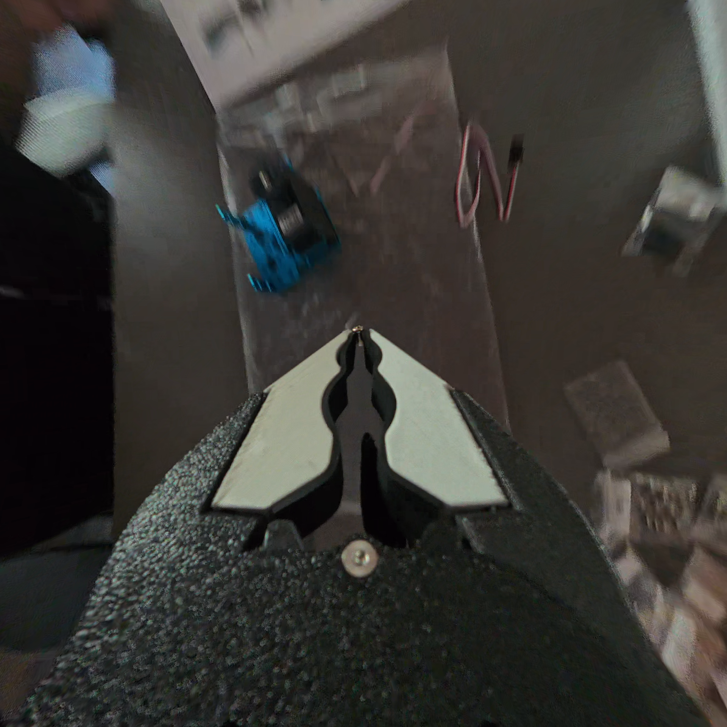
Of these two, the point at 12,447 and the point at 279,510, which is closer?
the point at 279,510

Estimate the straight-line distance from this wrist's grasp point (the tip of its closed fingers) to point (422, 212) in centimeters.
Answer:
11.8

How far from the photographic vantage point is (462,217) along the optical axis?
0.693 ft

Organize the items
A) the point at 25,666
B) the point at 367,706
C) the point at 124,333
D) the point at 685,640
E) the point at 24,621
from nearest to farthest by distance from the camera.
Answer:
the point at 367,706 < the point at 685,640 < the point at 124,333 < the point at 24,621 < the point at 25,666

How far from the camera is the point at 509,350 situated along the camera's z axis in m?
0.20

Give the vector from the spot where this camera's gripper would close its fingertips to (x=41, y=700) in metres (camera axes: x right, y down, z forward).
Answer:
(-0.044, 0.062, -0.110)

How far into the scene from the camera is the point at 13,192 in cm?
26.3

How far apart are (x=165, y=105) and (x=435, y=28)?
21.4 cm

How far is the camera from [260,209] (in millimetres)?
218

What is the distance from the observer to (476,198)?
0.21 meters

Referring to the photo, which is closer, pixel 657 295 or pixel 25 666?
pixel 657 295

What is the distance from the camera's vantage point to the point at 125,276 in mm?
238

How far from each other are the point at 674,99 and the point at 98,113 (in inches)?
23.05

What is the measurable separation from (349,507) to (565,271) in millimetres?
213

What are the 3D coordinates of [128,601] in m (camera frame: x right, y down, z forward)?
(-0.038, 0.039, 0.050)

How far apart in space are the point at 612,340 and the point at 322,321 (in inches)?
7.53

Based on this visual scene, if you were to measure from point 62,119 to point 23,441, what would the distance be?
41.5 centimetres

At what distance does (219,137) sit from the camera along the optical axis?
23.5 cm

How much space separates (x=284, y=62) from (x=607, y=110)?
23.3cm

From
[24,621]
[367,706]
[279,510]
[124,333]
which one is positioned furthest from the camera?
[24,621]

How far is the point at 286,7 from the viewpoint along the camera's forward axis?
23.4cm

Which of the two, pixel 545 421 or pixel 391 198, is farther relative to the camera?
pixel 391 198

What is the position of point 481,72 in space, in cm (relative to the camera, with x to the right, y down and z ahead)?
(8.4, -20.6, 21.6)

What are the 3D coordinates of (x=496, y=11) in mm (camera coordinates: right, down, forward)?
(95, -251, 217)

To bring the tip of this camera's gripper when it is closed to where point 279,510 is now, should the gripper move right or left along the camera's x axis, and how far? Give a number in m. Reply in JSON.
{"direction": "left", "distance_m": 0.017}

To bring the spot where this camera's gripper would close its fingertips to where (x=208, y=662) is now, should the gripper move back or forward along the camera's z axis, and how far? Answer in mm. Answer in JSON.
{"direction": "back", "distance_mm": 111}

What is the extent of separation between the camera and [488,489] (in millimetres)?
67
